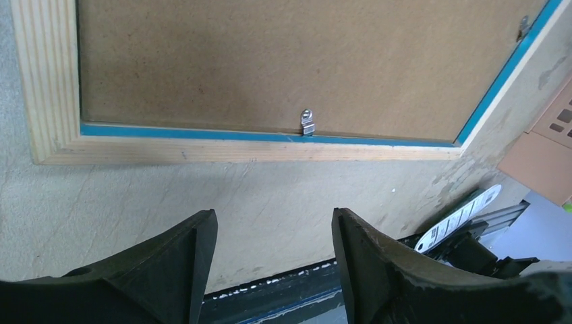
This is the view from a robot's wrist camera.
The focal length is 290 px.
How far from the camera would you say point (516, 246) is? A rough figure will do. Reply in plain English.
Roughly 70 cm.
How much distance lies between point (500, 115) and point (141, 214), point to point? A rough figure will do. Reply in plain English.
My estimate is 38 cm.
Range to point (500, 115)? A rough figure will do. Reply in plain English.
That's 33 cm.
